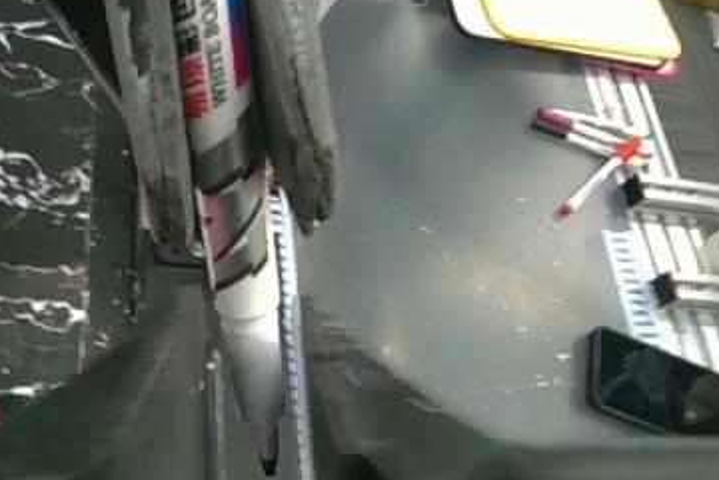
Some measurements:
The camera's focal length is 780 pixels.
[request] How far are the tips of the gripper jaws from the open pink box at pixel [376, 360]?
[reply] not in the image
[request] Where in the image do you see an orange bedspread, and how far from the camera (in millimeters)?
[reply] not in frame
[request] How far away from the fingertips is the white whiteboard marker at pixel [190, 19]?
[reply] 69 millimeters
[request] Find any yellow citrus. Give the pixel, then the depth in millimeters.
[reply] no yellow citrus in view
